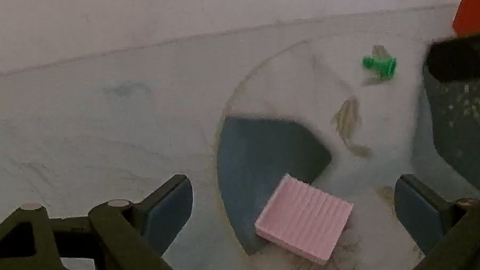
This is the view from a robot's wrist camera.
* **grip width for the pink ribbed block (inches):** 1.7
